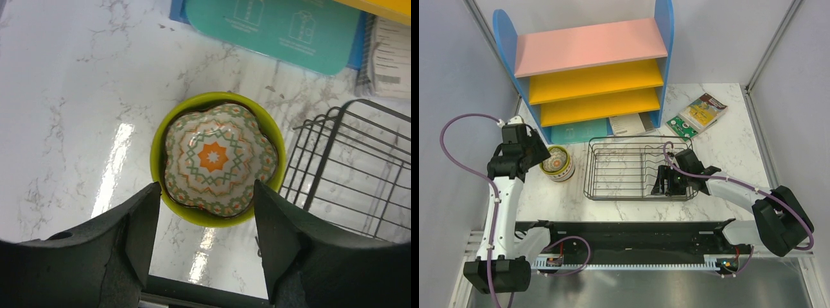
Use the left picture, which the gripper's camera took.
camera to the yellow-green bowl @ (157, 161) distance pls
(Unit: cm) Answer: Approx. 21.2 centimetres
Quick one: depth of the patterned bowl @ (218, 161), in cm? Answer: Approx. 24.4 centimetres
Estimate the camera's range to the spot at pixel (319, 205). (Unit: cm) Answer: Approx. 40.3 centimetres
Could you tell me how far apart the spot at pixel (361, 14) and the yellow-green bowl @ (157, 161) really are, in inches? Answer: Approx. 15.0 inches
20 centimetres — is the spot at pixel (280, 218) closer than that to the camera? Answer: Yes
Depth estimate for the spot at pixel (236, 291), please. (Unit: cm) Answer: Approx. 38.6 centimetres
